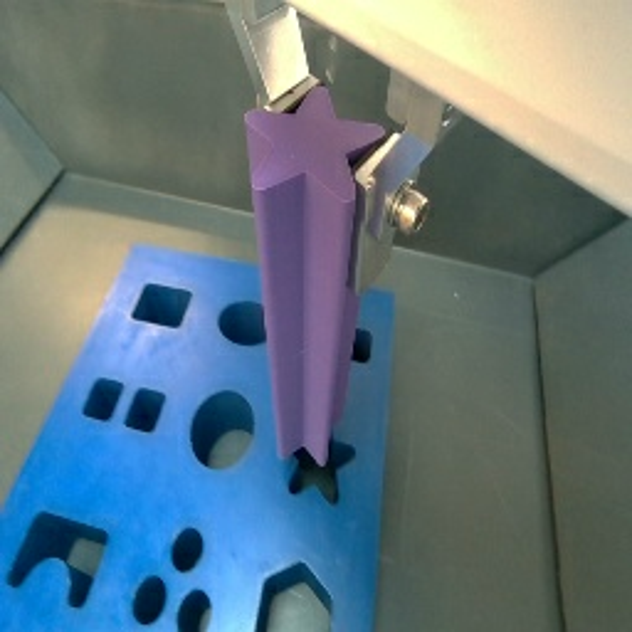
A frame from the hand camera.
<question>Please tell me the depth of pixel (346, 248) as seen from the camera.</question>
<answer>12.0 cm</answer>
<question>What's the distance from my viewpoint to pixel (551, 413)?</question>
<answer>30.5 cm</answer>
<question>is the camera less than 6 cm away from pixel (329, 122)
(Y/N)</question>
<answer>N</answer>
<question>Report the depth value at pixel (418, 317).</question>
<answer>36.0 cm</answer>
